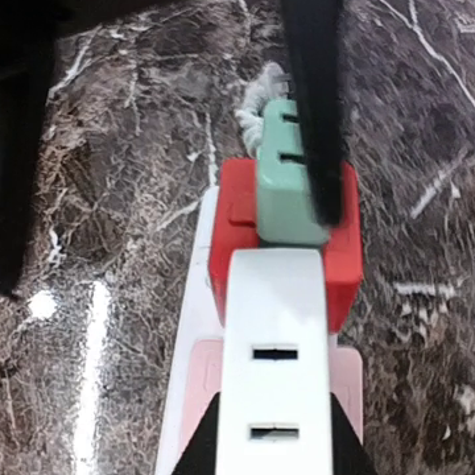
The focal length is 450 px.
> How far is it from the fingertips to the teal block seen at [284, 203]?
Around 67 millimetres to the teal block seen at [284, 203].
